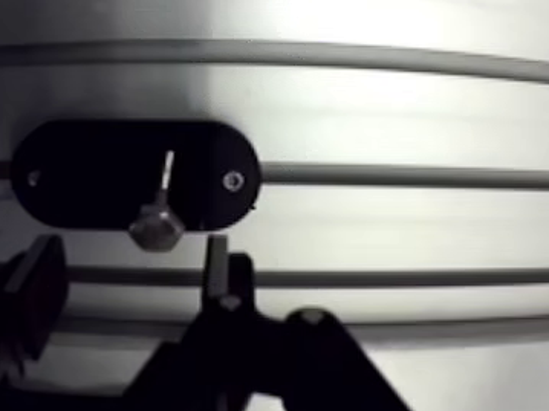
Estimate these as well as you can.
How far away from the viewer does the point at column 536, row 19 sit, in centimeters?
22.4
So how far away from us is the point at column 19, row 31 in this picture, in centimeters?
21.3
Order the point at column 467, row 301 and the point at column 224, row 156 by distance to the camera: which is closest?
point at column 224, row 156
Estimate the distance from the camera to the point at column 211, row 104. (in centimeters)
23.0
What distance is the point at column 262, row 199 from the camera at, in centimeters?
24.7
